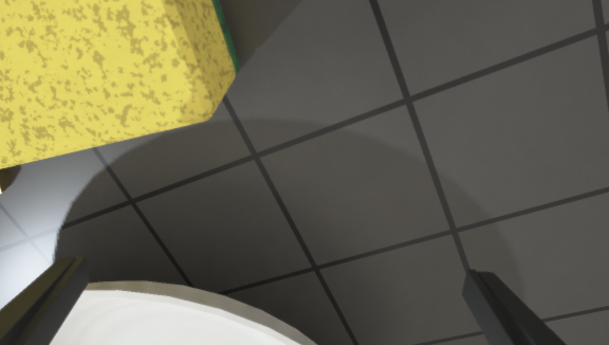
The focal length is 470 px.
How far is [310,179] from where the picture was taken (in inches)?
6.52

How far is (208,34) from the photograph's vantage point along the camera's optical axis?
0.402 feet

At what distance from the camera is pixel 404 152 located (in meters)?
0.158

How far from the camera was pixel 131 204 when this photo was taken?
17.7 cm

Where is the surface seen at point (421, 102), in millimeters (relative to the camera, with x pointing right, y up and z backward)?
(36, 22, -149)

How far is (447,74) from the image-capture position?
0.144 metres

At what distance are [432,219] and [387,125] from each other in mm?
40

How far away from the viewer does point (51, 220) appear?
0.603 feet

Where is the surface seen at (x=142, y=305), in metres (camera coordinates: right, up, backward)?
(-0.068, -0.056, -0.195)

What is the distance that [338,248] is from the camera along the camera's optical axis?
18.0cm

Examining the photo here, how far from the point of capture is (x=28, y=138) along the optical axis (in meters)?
0.122

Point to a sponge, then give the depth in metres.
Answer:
[14, 43], 0.109 metres
